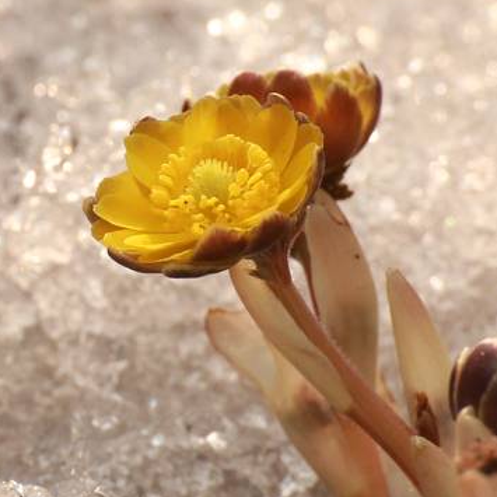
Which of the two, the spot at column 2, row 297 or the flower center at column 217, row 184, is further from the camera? the spot at column 2, row 297
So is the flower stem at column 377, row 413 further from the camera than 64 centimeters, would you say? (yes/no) no
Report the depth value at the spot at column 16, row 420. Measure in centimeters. 31.5 centimeters
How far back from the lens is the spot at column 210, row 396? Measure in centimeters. 32.2 centimeters
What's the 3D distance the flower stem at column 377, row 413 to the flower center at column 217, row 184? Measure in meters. 0.035 meters
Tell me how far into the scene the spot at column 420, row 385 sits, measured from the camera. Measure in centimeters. 28.1 centimeters
